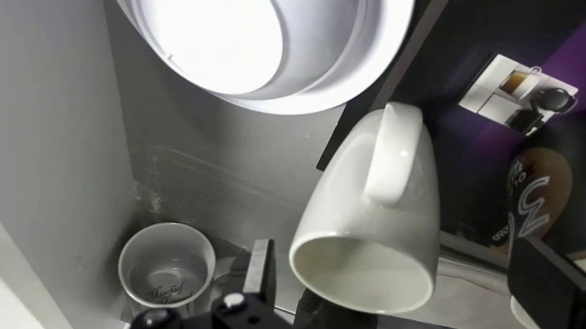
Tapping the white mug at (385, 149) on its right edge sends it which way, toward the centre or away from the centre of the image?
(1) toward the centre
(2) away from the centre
(1)
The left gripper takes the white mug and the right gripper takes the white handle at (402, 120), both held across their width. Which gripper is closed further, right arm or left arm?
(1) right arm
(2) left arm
(1)
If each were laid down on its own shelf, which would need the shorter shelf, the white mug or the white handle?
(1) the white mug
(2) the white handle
(2)
